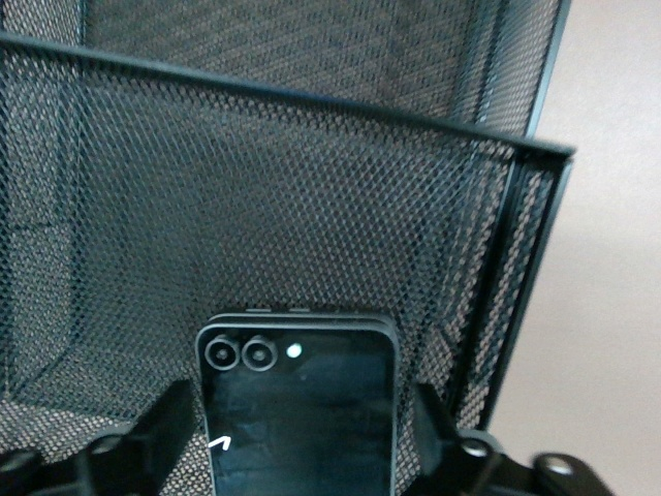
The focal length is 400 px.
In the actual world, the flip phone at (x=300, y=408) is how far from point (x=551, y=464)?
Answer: About 8.3 centimeters.
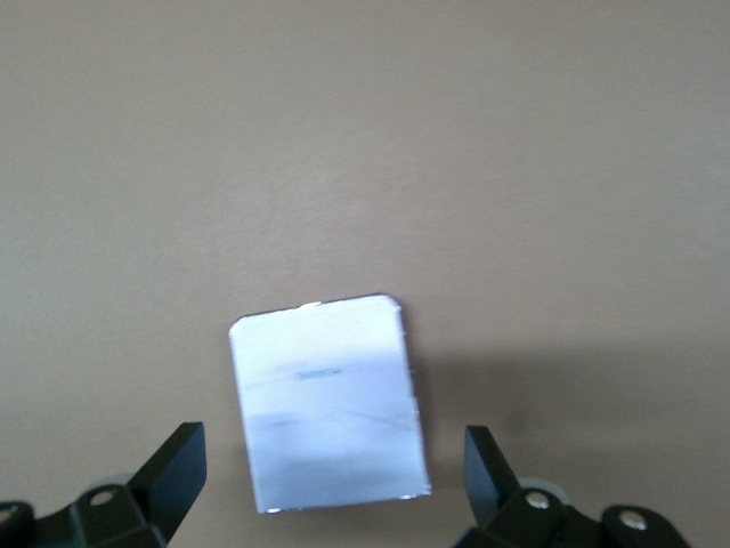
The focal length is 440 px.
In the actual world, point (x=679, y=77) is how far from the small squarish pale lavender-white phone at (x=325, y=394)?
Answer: About 21.1 centimeters.
